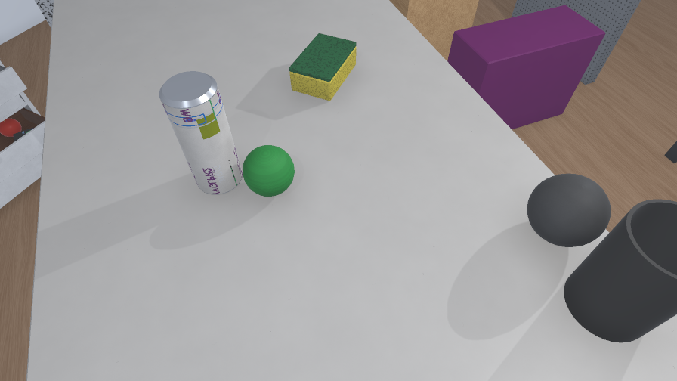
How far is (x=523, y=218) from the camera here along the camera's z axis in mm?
451

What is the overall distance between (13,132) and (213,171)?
5.470 feet

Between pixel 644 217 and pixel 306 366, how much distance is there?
30.6 cm

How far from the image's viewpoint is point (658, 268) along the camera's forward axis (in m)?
0.288

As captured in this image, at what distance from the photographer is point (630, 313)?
0.330 m

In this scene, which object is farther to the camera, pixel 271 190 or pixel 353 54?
pixel 353 54

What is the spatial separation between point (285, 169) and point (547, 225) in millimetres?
265

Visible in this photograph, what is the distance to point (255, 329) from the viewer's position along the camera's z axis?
37.9cm

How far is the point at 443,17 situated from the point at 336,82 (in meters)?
1.599

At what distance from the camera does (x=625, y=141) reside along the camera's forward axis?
1802 millimetres

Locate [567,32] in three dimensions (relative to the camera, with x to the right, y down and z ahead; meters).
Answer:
(0.878, -0.606, 1.595)

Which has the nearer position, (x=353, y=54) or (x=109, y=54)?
(x=353, y=54)

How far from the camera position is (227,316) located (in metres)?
0.386

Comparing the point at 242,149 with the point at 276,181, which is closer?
the point at 276,181

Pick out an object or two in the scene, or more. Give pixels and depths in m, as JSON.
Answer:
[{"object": "sponge", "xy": [323, 66], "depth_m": 0.562}, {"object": "ball", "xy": [569, 210], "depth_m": 0.381}, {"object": "can", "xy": [202, 130], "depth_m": 0.396}]

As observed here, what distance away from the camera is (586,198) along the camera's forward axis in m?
0.379

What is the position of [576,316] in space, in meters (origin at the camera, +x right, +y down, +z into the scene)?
(0.217, 0.115, 0.380)

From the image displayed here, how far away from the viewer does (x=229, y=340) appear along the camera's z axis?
37.2 cm
